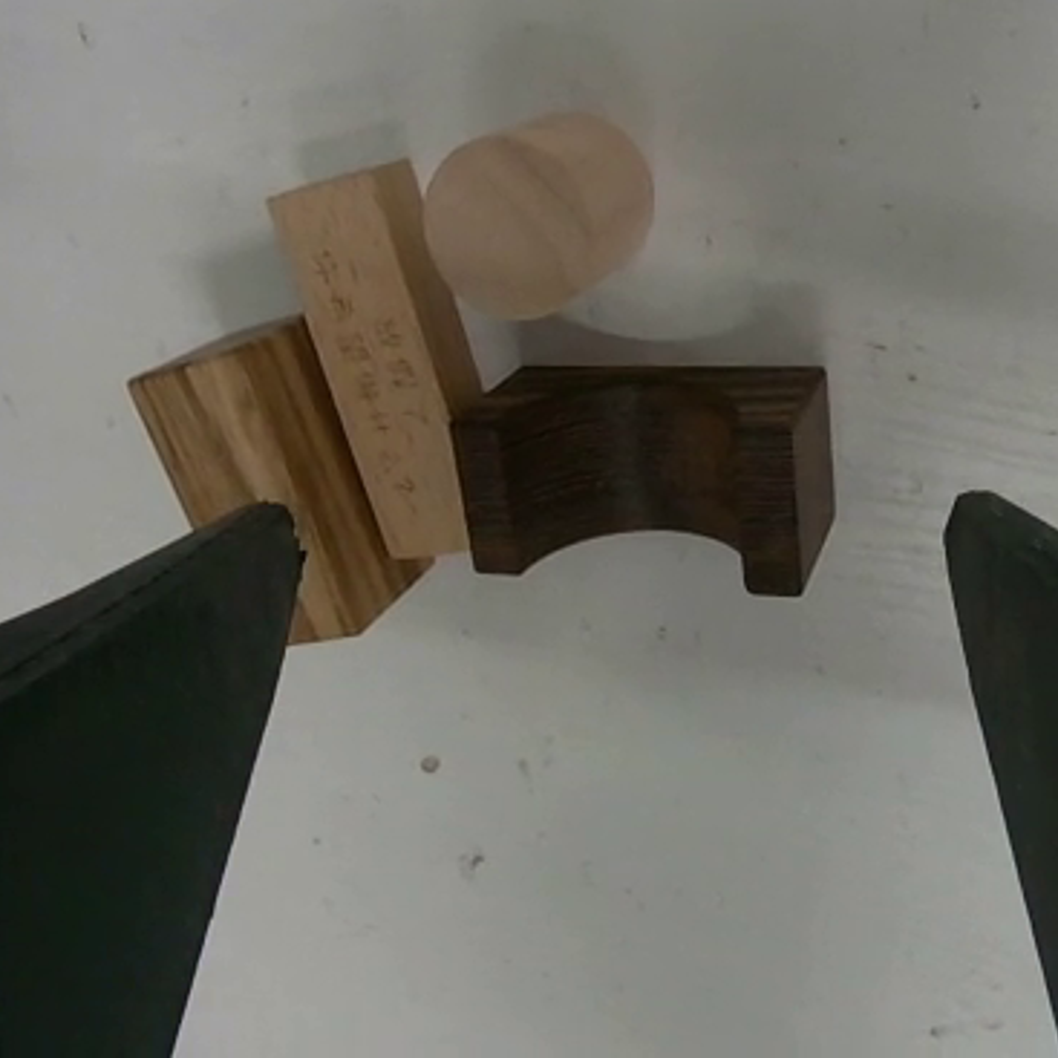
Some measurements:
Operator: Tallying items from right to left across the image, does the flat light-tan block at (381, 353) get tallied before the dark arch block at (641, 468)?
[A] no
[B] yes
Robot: A
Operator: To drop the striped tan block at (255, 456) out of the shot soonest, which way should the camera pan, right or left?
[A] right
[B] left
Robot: A
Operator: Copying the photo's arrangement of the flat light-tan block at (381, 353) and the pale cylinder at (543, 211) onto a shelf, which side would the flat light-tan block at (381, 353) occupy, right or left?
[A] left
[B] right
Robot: A
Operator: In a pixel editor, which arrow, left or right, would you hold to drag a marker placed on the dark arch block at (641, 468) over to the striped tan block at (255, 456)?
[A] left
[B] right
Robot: A
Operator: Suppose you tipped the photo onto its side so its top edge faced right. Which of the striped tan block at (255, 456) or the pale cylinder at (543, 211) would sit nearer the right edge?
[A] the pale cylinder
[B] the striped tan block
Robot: A
